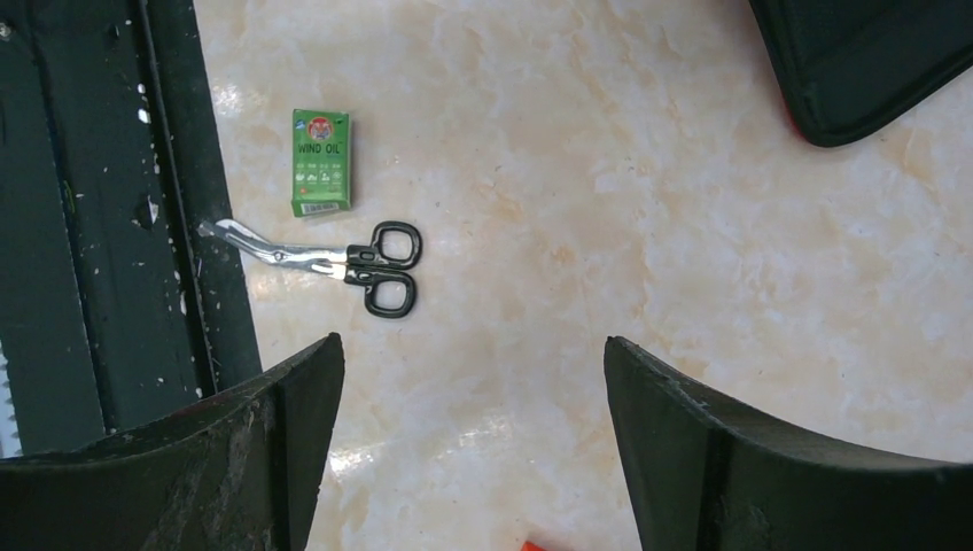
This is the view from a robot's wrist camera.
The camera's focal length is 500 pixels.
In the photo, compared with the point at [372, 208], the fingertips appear lower.
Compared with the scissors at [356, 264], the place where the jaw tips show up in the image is lower.
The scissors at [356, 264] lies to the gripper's left.
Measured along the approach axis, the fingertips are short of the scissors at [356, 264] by 13.5 cm.
